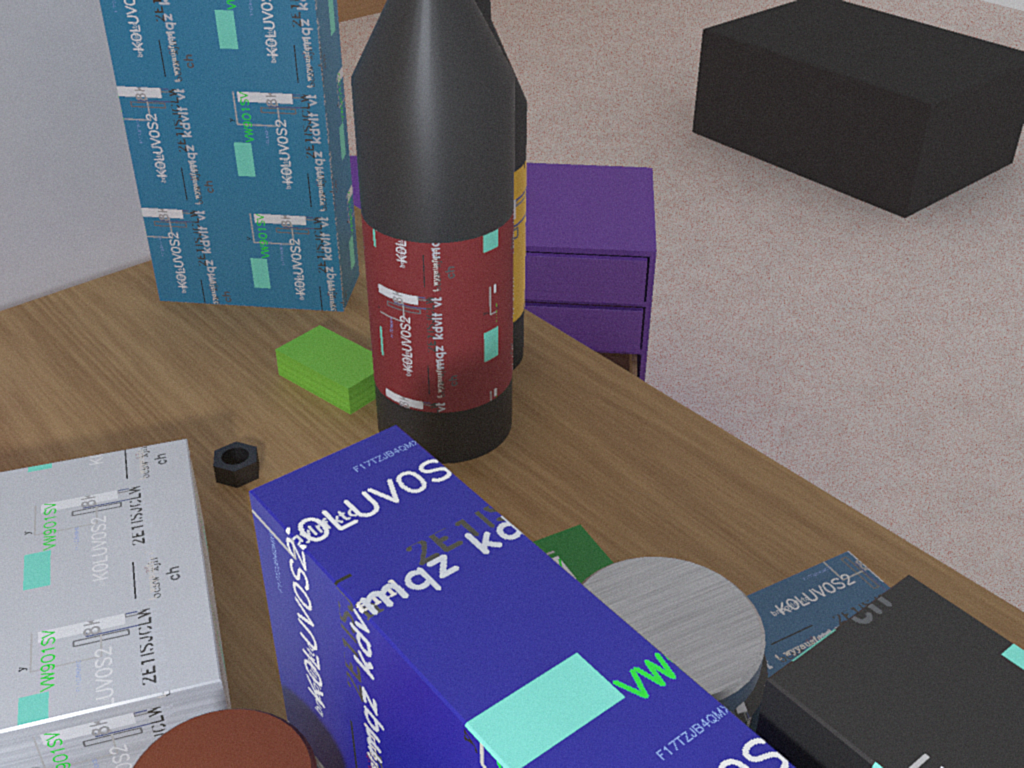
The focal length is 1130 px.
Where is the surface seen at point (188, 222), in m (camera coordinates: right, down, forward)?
(-0.235, -0.117, 0.821)

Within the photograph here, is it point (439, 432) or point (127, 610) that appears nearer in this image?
point (127, 610)

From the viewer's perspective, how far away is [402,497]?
38.6 centimetres

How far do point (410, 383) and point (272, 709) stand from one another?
0.209m

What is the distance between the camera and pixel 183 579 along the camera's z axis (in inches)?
21.15

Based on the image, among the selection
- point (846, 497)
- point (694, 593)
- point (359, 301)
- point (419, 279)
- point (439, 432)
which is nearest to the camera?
point (694, 593)

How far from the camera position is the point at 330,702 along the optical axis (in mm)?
403

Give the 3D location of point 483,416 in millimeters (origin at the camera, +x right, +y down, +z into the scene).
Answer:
(-18, 20, 696)

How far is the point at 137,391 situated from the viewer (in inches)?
30.21

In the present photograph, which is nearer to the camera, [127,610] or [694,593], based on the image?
[694,593]

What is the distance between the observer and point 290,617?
405 millimetres

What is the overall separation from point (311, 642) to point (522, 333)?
42.0 centimetres

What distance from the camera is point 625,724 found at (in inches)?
12.20

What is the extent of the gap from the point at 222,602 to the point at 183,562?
7.0cm

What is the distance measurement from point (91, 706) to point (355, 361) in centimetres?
33.0

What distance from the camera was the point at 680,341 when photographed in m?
2.467

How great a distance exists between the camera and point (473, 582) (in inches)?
13.92
